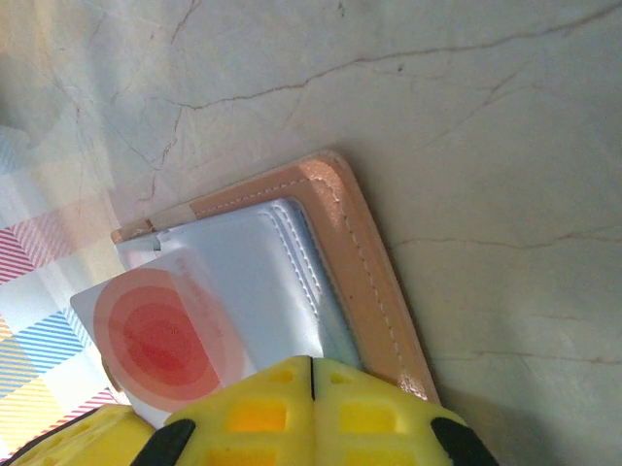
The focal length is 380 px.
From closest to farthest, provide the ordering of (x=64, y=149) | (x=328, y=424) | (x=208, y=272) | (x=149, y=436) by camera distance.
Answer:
(x=328, y=424), (x=208, y=272), (x=149, y=436), (x=64, y=149)

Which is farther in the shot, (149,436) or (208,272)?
(149,436)

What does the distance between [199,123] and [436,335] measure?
7.4 centimetres

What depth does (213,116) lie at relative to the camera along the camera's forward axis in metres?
0.091

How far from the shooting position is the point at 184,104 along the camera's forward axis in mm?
97

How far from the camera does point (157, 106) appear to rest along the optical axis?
0.352ft

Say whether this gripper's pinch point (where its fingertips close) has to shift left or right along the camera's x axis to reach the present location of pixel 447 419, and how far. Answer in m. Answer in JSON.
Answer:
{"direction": "right", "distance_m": 0.022}

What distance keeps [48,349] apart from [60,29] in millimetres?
736

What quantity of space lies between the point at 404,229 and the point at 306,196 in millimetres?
19

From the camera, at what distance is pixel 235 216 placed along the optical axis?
9.0 centimetres

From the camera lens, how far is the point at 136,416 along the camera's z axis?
13.5cm

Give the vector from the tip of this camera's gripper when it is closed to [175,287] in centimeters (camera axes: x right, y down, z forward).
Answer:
(-4.3, -1.8, 2.9)

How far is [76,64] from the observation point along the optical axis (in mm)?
134

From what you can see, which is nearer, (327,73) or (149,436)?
(327,73)

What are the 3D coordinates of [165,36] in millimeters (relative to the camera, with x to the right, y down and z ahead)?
(-33, -47, 90)

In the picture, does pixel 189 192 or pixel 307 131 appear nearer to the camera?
pixel 307 131

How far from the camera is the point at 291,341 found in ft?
0.311

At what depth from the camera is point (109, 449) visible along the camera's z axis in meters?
0.127

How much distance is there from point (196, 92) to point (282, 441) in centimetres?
7.7

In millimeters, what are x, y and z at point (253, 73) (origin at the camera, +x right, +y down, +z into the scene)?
(-11, -32, 75)

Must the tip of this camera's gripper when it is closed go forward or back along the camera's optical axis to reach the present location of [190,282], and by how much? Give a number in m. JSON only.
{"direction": "forward", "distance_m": 0.023}

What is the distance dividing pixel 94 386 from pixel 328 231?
0.830m

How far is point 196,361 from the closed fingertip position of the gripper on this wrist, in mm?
49

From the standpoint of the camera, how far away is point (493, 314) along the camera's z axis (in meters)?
0.062

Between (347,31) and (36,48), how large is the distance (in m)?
0.159

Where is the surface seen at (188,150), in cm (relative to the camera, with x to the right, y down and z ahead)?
(-3.3, -2.3, 10.7)

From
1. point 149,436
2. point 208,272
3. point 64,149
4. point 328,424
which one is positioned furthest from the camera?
point 64,149
